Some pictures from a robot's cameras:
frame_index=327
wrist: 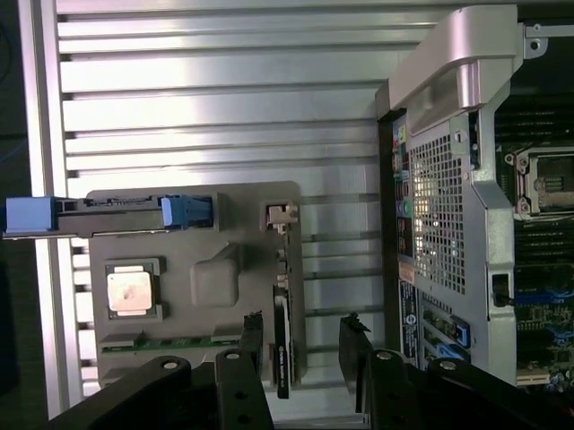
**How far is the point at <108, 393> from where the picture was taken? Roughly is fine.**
Somewhere near 86 millimeters.

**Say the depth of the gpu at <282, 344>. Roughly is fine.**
Maybe 293 millimeters.

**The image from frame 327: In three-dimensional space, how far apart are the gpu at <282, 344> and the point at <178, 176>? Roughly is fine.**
Looks like 200 millimeters.

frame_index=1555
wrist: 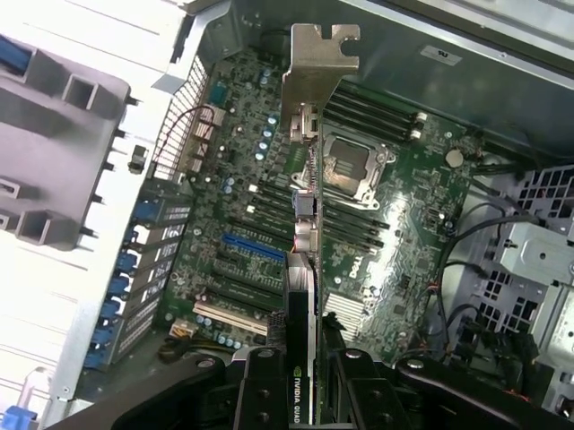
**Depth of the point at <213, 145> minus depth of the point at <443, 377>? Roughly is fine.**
It's 287 millimeters deeper.

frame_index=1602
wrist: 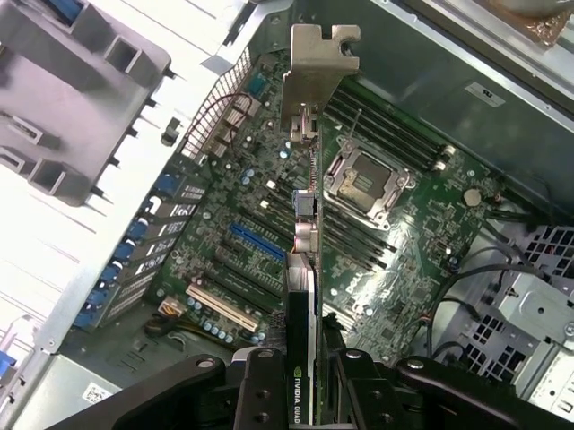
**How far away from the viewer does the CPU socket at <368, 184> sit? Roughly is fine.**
Approximately 392 millimeters.

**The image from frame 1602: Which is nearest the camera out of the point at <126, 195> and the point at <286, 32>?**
I'd say the point at <126, 195>.

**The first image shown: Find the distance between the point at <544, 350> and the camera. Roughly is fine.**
It's 363 millimeters away.

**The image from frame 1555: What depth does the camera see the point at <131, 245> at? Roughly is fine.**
273 millimeters or so.

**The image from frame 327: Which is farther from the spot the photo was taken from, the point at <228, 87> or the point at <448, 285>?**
The point at <228, 87> sits farther back.

